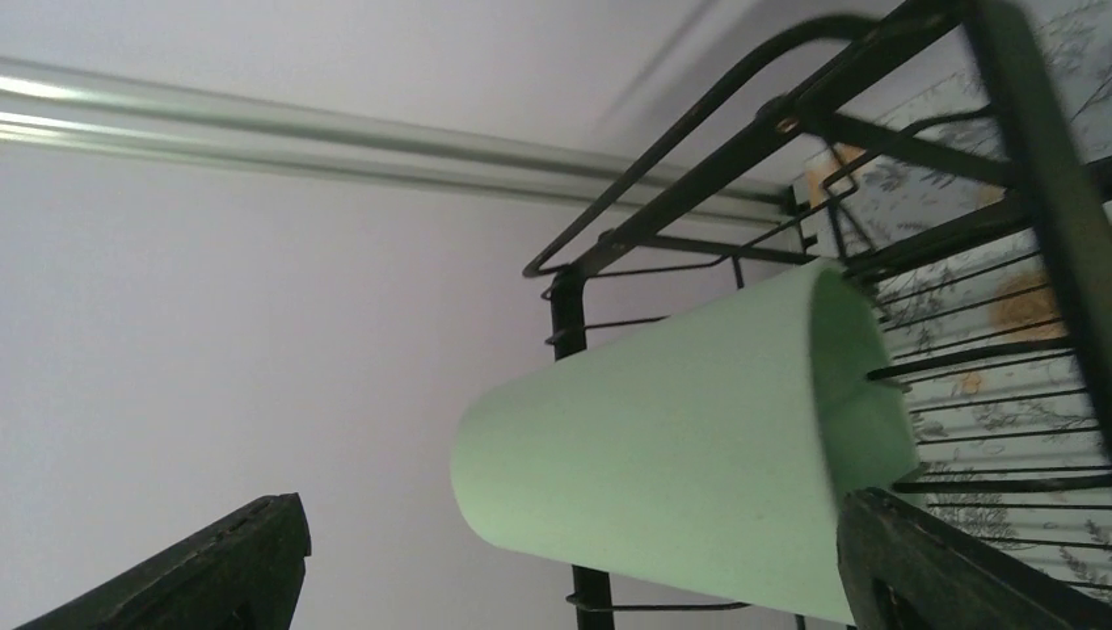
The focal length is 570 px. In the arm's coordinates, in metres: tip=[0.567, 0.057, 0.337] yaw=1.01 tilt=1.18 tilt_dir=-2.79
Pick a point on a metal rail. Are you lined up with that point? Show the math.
Metal rail: pixel (327, 125)
Going straight down, the gripper lands at: (762, 497)
Offset right in the image ≈ -0.240 m
Offset up in the image ≈ 0.180 m
Image right, in the arm's axes = (cos(yaw), sin(yaw)) = (cos(1.01), sin(1.01)) = (0.532, 0.847)
Image up, in the arm's axes = (-sin(yaw), cos(yaw)) = (-0.847, 0.532)
Move = offset right × image right + offset up × image up = -0.240 × (0.532, 0.847) + 0.180 × (-0.847, 0.532) = (-0.280, -0.108) m
Target = tip + move = (0.567, 0.057) + (-0.280, -0.108) = (0.287, -0.051) m
Distance to move = √((-0.280)² + (-0.108)²) = 0.300 m
Lined up (within 0.02 m)? 0.300 ≥ 0.02, so no
